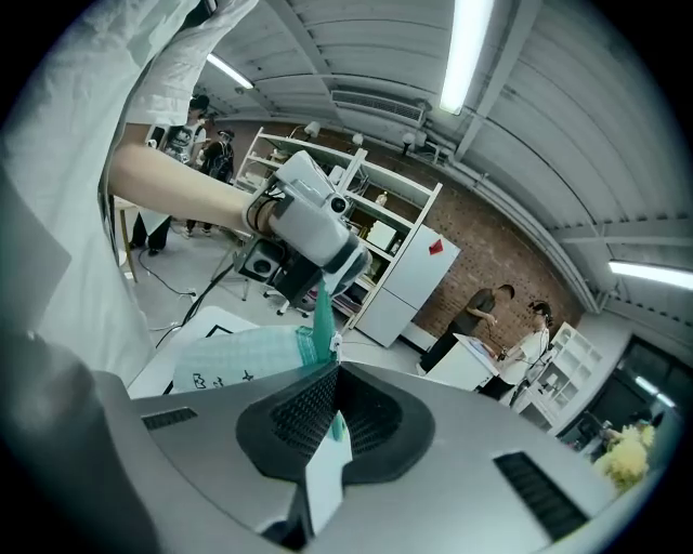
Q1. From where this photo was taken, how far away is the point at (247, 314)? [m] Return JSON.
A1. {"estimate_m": 1.492}

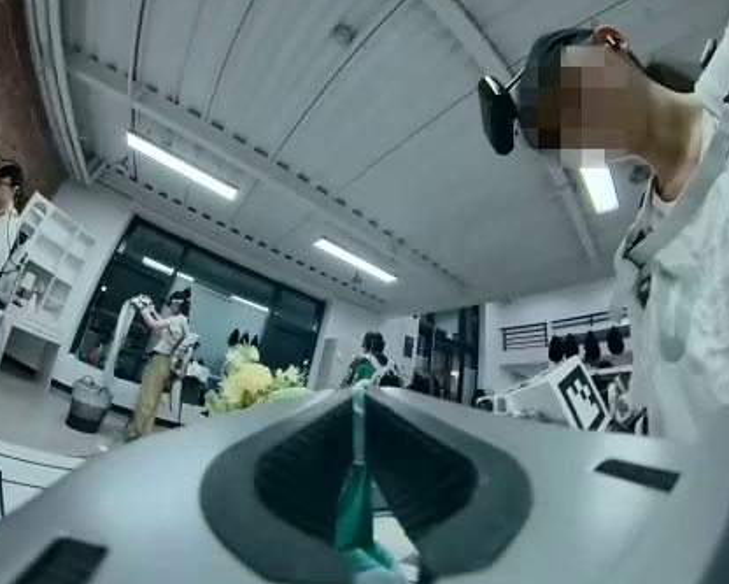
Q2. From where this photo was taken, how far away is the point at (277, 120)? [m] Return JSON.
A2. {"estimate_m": 1.843}

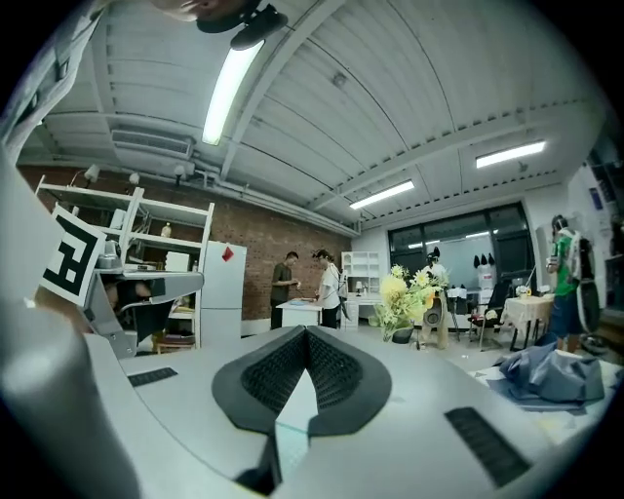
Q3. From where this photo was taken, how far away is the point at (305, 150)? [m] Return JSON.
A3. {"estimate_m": 1.871}

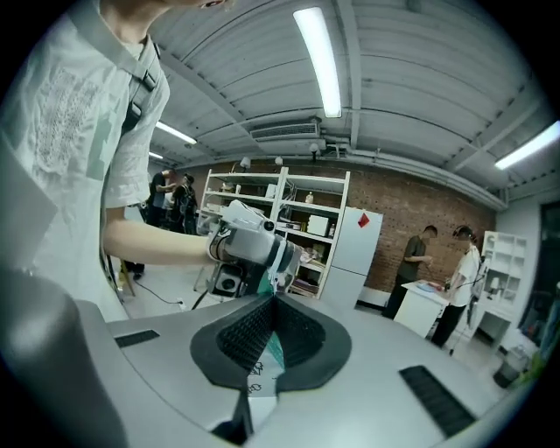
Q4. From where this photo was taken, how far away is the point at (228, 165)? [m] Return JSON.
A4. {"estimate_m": 3.412}

